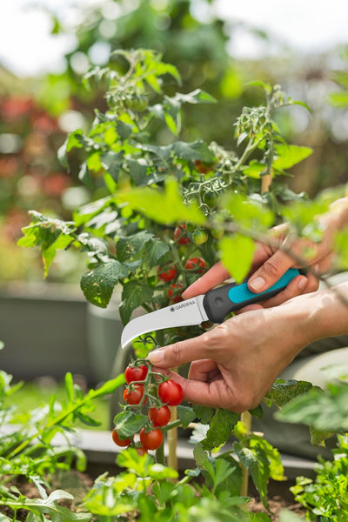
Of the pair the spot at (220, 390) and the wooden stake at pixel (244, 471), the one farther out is the wooden stake at pixel (244, 471).
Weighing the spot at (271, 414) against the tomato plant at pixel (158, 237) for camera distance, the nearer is the tomato plant at pixel (158, 237).
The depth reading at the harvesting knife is 33 in.
